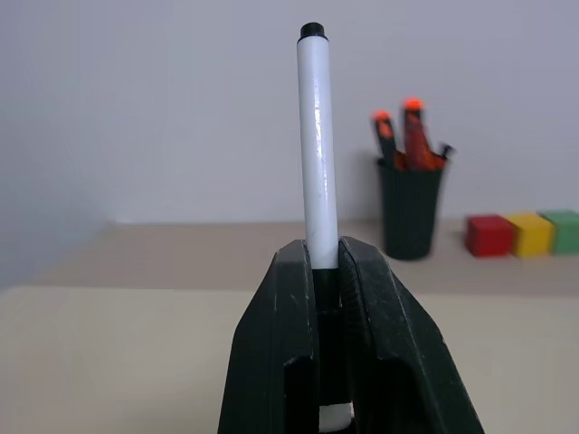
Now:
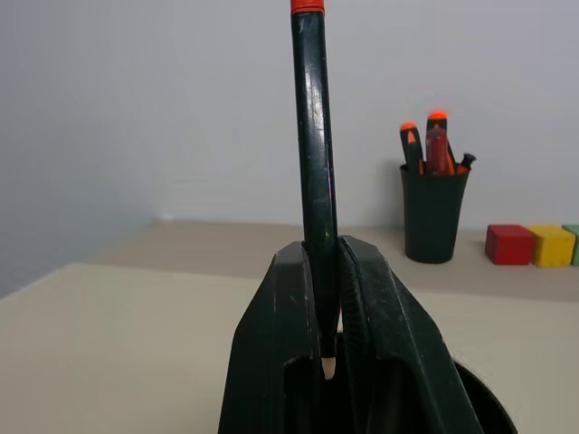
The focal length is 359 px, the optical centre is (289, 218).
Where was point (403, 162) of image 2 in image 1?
[380, 155]
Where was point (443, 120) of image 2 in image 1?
[419, 110]
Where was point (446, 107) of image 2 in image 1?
[420, 96]
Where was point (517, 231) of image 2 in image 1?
[496, 223]
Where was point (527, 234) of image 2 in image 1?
[506, 225]
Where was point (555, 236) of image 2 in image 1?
[534, 227]
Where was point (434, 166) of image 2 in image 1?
[412, 159]
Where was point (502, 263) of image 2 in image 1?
[482, 255]
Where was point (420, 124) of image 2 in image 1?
[393, 114]
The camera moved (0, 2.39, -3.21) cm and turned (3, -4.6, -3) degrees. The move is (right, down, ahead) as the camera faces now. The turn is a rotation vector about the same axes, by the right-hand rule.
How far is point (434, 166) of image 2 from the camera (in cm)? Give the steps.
In image 1: (412, 159)
Lens distortion: small
Corrected for the turn = (412, 159) rotated by (-3, 4.6, 3) degrees = (447, 184)
Parallax in y = 184 - 166 = 18 px
Pixels from centre = 184 - 218 = -34 px
Depth = (focal length · move down - pixels from centre · move ahead) / parallax = (359 · 2.39 - (-34) · (-3.21)) / 18 = (858.01 - 109.14) / 18 = 748.87 / 18 = 41.6 cm
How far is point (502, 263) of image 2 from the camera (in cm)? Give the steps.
In image 1: (482, 255)
Lens distortion: small
Corrected for the turn = (482, 255) rotated by (-3, 4.6, 3) degrees = (520, 288)
Parallax in y = 288 - 263 = 25 px
Pixels from centre = 288 - 218 = 70 px
Depth = (focal length · move down - pixels from centre · move ahead) / parallax = (359 · 2.39 - 70 · (-3.21)) / 25 = (858.01 - (-224.7)) / 25 = 1082.71 / 25 = 43.3 cm
